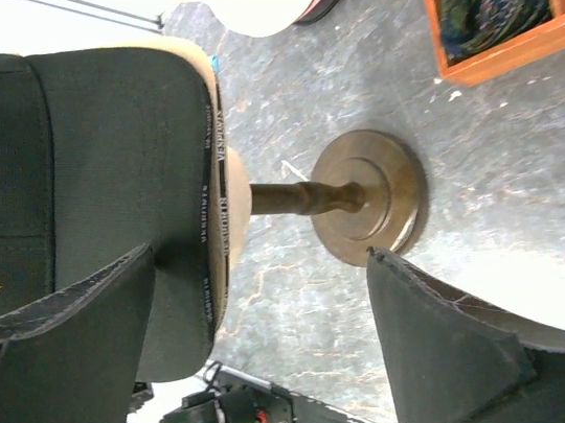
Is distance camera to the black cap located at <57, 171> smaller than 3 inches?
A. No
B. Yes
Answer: A
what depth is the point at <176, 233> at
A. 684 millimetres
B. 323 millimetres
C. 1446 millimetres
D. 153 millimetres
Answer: D
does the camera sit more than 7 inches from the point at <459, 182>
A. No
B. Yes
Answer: B
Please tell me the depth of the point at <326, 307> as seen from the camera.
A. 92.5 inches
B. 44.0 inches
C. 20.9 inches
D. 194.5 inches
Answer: C
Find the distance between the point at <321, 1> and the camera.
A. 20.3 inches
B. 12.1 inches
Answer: A
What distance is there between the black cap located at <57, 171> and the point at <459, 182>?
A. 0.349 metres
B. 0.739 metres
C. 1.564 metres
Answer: A
